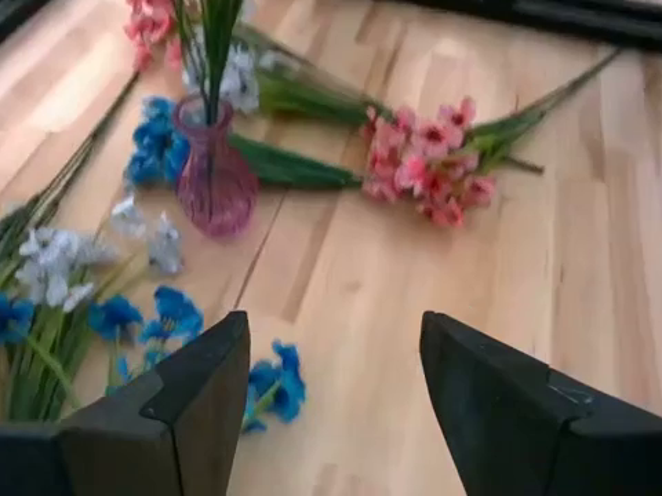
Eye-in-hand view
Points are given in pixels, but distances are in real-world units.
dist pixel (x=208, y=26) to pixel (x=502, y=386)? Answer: Approximately 23.7 cm
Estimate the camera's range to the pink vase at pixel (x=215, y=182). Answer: Approximately 30.2 cm
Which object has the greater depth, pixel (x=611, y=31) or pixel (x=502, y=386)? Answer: Pixel (x=611, y=31)
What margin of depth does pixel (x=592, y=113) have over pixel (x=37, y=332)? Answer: Approximately 19.4 cm
